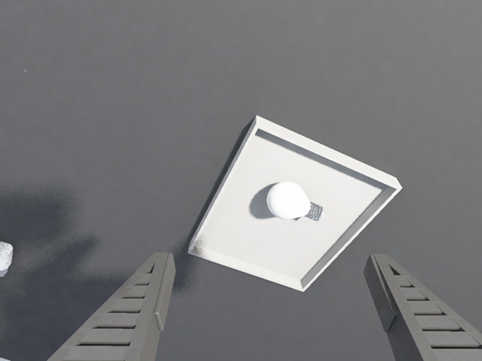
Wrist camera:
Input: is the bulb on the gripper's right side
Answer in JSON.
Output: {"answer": true}
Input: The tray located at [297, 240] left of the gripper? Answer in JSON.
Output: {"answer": false}
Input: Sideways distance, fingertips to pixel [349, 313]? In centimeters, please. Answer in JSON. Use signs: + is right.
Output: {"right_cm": 10}
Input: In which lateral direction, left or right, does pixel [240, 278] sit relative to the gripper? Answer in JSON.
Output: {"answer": "left"}
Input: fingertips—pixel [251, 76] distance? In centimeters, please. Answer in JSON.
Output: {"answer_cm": 12}
